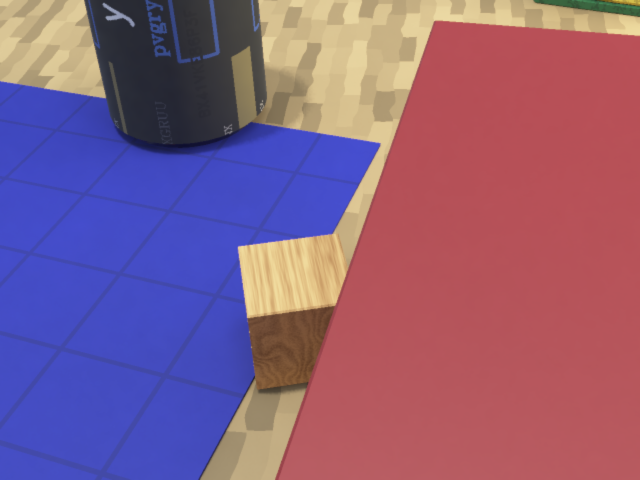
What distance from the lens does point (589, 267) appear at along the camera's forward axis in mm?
182

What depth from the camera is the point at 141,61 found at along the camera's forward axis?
0.36m

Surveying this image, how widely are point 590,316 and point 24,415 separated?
18.9 cm

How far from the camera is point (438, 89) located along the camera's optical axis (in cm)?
24.0

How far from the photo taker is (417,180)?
20.8cm

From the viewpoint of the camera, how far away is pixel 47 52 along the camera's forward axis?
0.48 meters

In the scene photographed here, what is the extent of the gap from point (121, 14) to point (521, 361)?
251 millimetres

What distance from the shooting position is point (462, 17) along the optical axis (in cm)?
49.0

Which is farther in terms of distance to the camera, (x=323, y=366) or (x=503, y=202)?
(x=503, y=202)

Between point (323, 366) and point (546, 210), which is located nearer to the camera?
point (323, 366)

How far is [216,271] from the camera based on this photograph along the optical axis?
1.084 feet

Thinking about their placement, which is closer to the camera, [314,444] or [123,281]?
[314,444]

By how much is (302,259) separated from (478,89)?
0.08 m

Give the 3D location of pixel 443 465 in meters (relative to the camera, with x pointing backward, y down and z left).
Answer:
(-0.145, 0.038, -0.021)

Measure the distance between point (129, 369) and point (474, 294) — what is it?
155mm

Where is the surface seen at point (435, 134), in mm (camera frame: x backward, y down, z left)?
(-223, -27, -30)

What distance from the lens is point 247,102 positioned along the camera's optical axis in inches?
15.48
